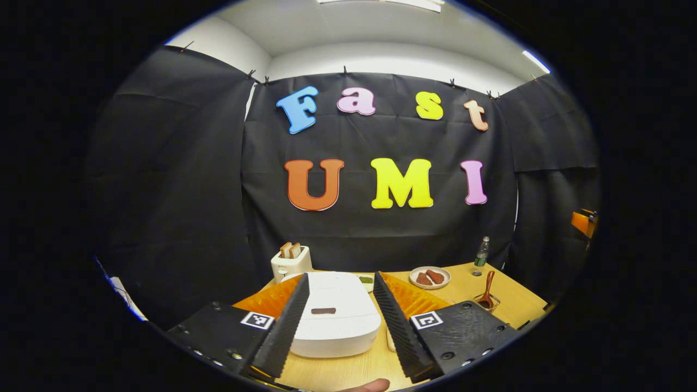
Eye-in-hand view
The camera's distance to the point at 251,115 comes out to 0.812 metres.
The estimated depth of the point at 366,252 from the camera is 0.878 metres.
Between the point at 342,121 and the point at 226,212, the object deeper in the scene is the point at 342,121.
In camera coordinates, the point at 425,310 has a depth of 0.069 metres.
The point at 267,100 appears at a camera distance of 0.827 metres.
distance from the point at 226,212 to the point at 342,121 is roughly 0.833 metres
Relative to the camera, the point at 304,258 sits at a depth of 0.663 metres.
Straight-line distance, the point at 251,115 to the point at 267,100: 0.144 metres.
